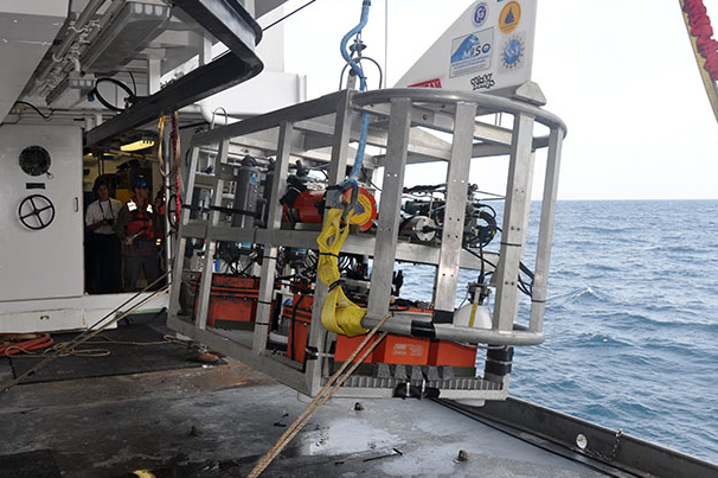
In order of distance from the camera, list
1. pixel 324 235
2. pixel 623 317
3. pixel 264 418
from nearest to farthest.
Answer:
pixel 324 235
pixel 264 418
pixel 623 317

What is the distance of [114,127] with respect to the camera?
5.85 metres

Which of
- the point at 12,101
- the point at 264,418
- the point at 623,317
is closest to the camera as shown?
the point at 12,101

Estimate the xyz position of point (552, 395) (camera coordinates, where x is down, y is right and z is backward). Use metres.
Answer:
(4.74, 5.86, -19.77)

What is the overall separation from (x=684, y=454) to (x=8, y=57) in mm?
5016

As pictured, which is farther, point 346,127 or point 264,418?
point 264,418

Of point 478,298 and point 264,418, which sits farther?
point 264,418

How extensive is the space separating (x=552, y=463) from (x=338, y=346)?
236 centimetres

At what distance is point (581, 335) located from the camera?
2566 cm

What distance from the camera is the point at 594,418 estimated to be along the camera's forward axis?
1870 centimetres

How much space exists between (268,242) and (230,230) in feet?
2.33

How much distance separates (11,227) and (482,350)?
7234mm

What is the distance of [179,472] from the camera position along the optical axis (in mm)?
4468

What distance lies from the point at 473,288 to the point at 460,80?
136 cm

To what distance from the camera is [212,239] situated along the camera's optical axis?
4968mm

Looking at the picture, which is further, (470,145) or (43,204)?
(43,204)

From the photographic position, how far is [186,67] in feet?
24.0

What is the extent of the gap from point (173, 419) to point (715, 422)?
661 inches

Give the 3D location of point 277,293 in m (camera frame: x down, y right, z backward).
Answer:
(0.43, -0.64, -5.03)

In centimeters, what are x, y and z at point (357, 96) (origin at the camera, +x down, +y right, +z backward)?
(-79, -1, -353)

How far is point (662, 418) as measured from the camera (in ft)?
59.7

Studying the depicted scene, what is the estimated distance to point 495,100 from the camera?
3481mm

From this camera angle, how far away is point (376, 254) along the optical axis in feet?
11.4
